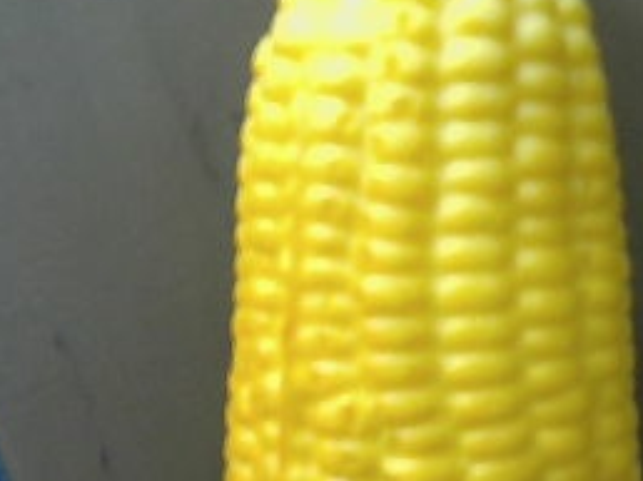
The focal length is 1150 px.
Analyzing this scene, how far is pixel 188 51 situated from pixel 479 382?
6.5 centimetres

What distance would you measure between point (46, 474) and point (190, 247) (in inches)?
1.62

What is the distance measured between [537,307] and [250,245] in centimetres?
3.4

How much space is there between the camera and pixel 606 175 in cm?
12.2

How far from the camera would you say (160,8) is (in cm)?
15.5

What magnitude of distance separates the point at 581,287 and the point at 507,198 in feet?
0.041

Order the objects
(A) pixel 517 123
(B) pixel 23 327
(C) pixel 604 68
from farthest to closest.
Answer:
1. (B) pixel 23 327
2. (C) pixel 604 68
3. (A) pixel 517 123

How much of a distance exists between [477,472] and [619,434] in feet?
0.054

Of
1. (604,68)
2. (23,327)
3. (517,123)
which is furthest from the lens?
(23,327)

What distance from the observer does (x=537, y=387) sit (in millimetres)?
116

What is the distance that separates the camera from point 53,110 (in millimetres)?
161

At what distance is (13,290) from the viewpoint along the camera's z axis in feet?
0.551

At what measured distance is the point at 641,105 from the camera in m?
0.147

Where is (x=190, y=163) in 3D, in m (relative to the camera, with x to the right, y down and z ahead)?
(-0.018, -0.011, 0.159)

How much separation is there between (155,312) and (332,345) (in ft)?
0.167

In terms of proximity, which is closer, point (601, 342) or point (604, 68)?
point (601, 342)

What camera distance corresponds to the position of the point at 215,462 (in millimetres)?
169

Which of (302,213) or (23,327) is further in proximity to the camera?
(23,327)

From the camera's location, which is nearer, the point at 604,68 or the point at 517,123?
the point at 517,123

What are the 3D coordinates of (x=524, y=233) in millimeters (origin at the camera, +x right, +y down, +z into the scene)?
(21, -1, 117)

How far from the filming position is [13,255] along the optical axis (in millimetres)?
167

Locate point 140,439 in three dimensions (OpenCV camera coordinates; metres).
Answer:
(-0.026, 0.029, 0.170)

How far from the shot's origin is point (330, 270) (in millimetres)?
120
